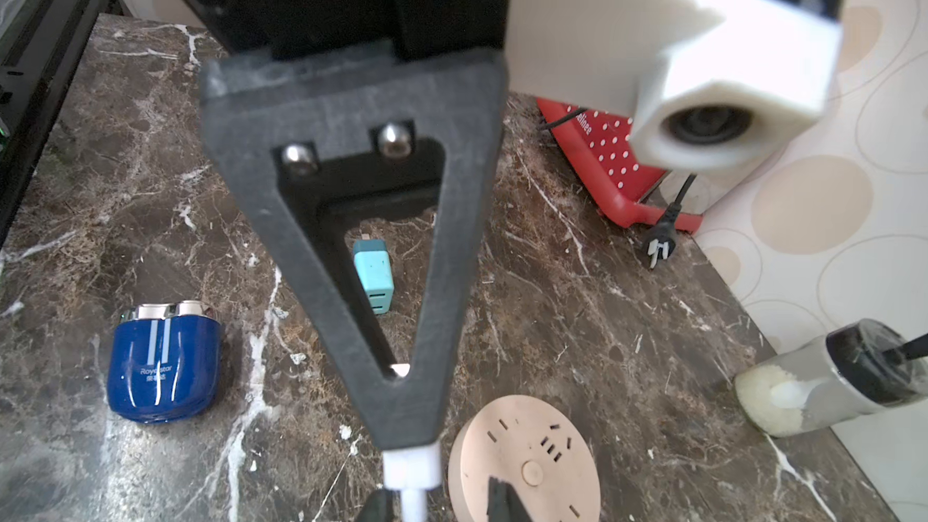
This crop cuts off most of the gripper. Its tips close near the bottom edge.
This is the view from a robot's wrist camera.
Please say distance from gripper finger tip until the round pink power strip. Use centimetres. Round it. Spell it out.
Sixteen centimetres.
